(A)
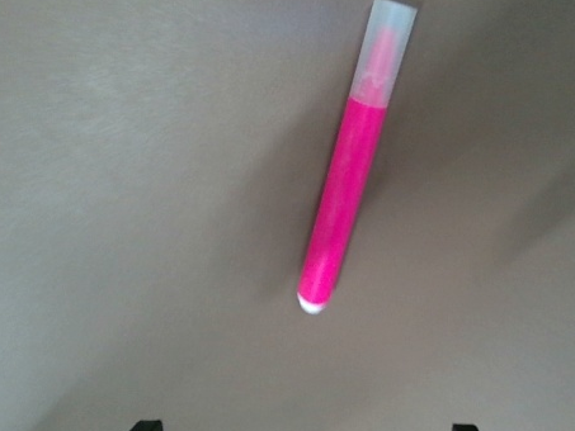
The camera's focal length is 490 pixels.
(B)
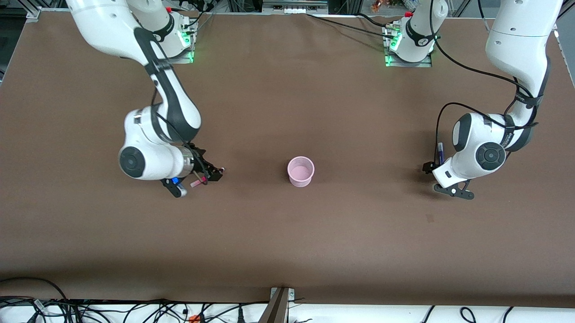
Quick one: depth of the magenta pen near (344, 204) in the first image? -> ~0.207 metres
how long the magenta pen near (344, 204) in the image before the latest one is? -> ~0.135 metres
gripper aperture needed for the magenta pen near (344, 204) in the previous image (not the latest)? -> ~0.017 metres
